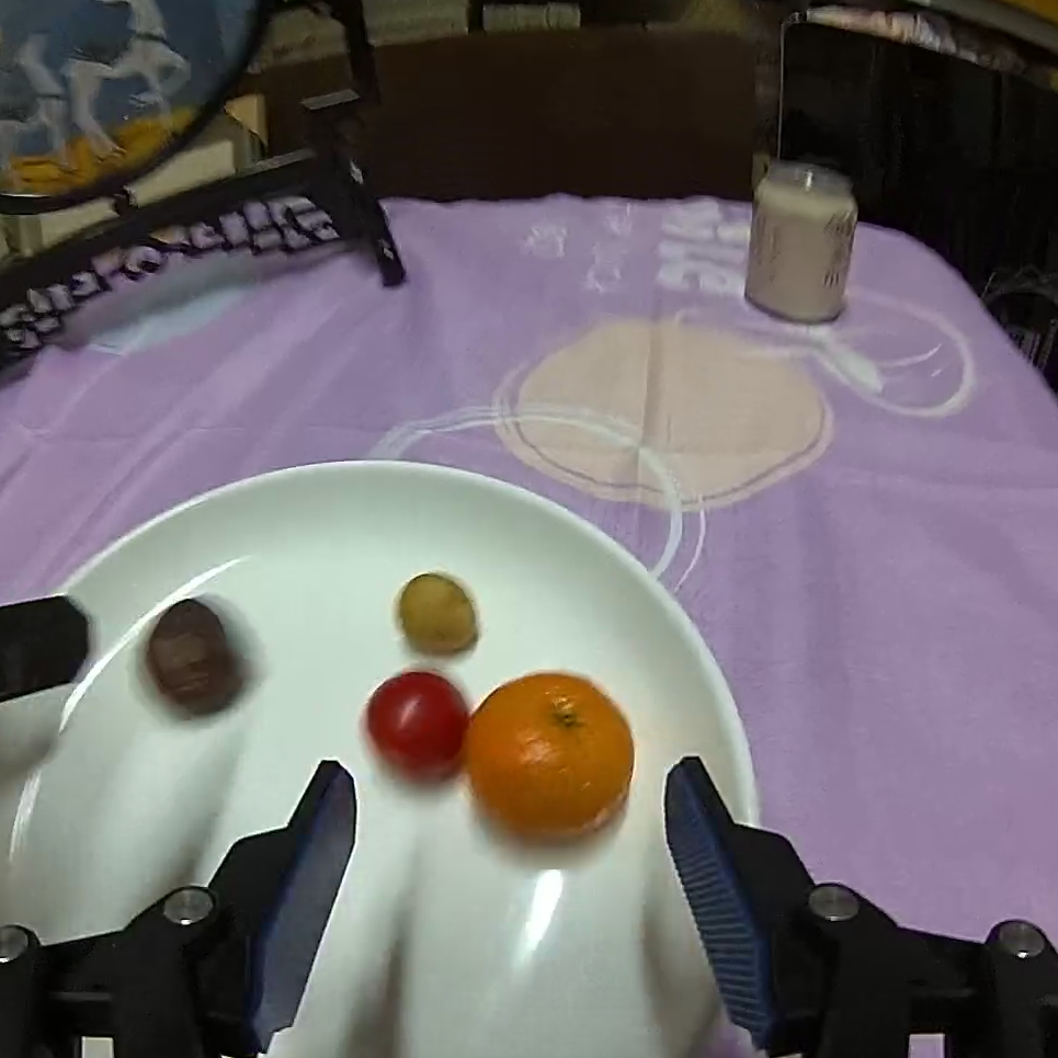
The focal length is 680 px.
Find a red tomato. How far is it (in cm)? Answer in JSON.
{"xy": [417, 716], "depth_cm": 18.1}
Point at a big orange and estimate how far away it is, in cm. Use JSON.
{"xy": [545, 746], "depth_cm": 16.4}
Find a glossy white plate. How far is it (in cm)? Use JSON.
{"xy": [502, 1017], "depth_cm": 15.2}
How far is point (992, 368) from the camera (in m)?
0.32
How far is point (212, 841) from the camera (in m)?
0.19
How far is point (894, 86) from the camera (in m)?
1.75
